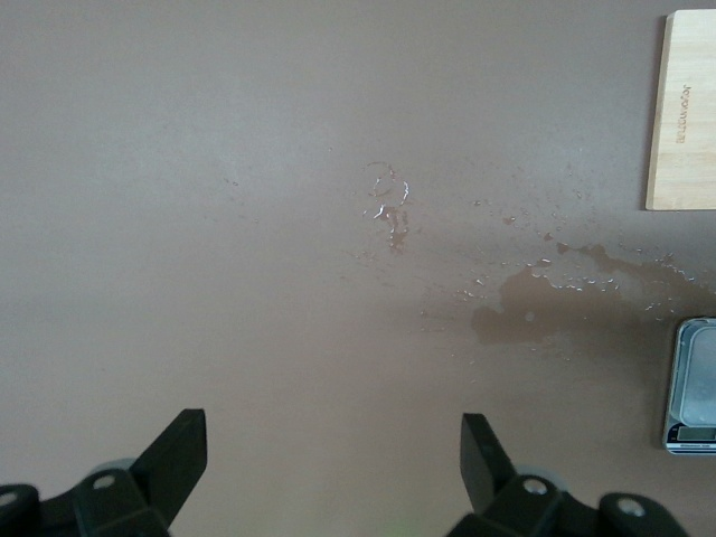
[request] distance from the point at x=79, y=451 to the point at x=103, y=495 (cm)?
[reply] 69.2
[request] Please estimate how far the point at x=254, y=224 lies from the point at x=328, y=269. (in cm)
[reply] 11.7
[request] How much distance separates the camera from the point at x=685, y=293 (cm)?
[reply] 59.6
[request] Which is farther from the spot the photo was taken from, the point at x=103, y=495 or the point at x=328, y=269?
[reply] point at x=328, y=269
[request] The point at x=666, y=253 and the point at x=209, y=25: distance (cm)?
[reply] 67.1
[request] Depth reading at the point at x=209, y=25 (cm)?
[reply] 54.1
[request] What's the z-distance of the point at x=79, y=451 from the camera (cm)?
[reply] 64.9
